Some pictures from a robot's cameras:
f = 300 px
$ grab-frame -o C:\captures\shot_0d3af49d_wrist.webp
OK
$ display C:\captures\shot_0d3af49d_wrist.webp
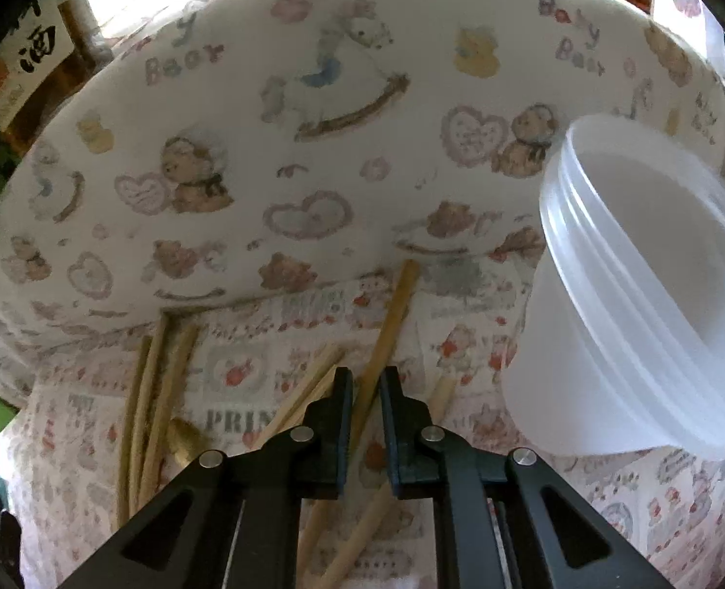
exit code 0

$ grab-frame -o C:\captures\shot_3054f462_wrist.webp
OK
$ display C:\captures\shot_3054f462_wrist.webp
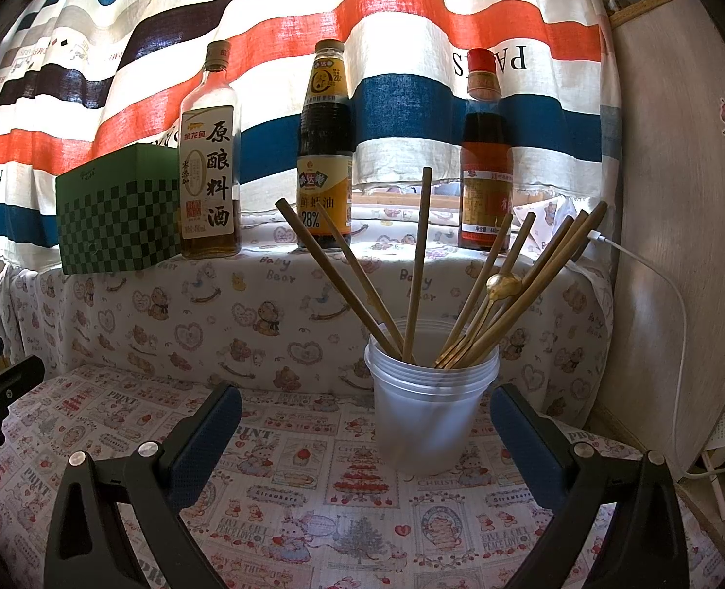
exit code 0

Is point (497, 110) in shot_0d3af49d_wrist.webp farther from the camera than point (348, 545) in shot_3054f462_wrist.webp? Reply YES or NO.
NO
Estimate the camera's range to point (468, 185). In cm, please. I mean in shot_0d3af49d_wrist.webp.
11.2 cm
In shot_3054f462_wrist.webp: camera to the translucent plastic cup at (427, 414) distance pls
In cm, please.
17.8 cm
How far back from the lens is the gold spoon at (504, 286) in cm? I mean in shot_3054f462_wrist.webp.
18.1 cm
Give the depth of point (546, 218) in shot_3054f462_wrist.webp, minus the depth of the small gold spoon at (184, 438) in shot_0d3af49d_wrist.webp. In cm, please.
20.9 cm
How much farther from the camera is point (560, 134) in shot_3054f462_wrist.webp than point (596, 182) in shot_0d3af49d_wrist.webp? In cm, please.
18.0 cm
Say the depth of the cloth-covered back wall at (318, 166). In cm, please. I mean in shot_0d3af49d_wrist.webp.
9.8 cm
